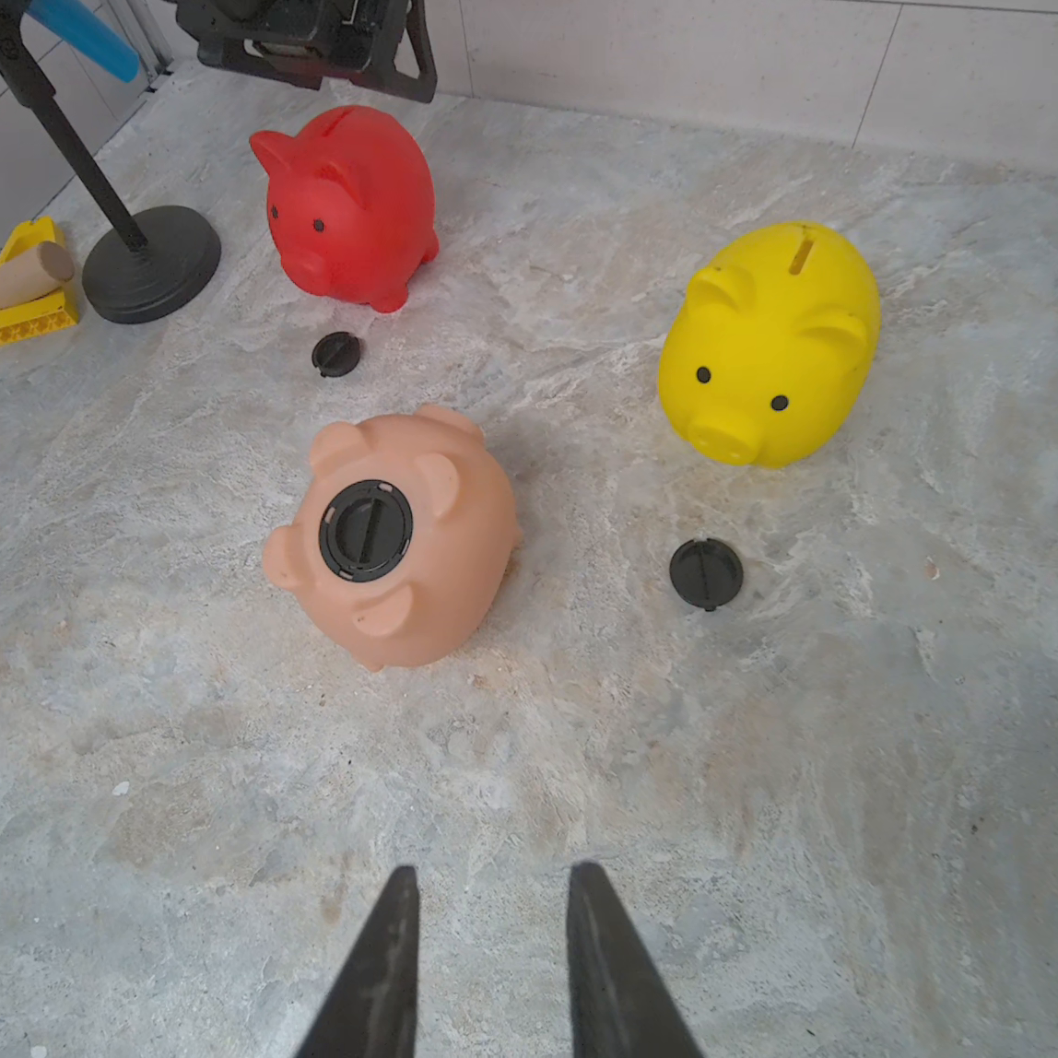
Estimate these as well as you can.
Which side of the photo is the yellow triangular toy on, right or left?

left

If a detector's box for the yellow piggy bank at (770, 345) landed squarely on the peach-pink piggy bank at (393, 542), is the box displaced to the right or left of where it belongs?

left

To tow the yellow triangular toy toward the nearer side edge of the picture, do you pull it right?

no

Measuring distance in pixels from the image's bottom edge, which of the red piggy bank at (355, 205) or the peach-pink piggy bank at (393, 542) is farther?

the red piggy bank

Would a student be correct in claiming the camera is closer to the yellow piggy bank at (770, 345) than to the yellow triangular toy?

yes

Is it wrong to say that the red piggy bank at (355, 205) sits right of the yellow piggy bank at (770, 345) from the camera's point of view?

yes

